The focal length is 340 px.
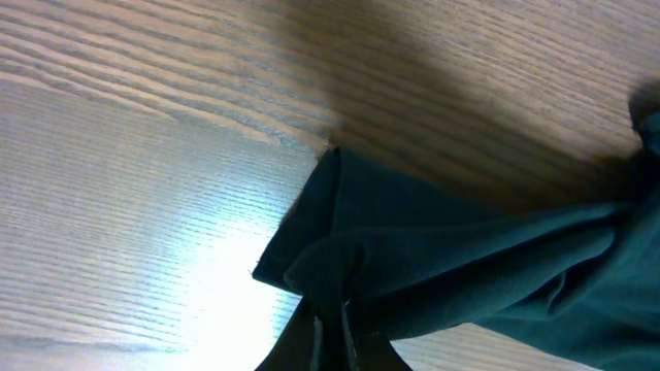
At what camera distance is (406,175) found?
26.7cm

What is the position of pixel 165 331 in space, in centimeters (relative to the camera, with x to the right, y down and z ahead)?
(-13.6, 11.8, 26.9)

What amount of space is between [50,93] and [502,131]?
1.107 ft

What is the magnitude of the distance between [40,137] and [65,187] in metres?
0.04

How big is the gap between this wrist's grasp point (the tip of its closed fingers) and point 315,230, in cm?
16.9

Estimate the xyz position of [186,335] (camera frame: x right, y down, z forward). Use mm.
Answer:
(-120, 122, 272)

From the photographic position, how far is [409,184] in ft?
0.87

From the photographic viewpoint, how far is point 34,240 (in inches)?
9.66

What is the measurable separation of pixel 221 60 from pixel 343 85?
0.296 feet

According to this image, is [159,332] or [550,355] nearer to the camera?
[159,332]

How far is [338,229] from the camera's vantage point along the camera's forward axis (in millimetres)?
260

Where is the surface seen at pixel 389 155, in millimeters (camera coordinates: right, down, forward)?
(44, -24, 264)

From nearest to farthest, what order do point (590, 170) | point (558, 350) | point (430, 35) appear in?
point (430, 35)
point (590, 170)
point (558, 350)

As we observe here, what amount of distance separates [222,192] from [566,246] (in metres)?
0.28

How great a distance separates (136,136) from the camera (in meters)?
0.24

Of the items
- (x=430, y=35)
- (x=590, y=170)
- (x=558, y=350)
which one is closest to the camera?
(x=430, y=35)

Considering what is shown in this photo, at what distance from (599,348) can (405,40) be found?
0.33 metres

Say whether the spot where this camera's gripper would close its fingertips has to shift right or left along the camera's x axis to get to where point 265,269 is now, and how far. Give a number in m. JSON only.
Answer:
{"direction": "left", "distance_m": 0.053}

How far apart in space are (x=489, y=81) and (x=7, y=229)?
14.91 inches

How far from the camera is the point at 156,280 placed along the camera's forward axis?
0.26 metres

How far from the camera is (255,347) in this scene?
0.921 ft

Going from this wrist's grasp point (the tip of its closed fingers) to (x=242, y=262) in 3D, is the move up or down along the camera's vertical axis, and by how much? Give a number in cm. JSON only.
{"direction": "down", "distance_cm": 2.7}

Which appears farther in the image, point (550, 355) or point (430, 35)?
point (550, 355)

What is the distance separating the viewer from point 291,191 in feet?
0.85

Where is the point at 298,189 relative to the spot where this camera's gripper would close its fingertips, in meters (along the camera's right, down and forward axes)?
(-0.026, -0.031, 0.166)

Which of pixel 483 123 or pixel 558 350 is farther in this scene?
pixel 558 350

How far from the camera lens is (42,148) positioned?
23.5 cm
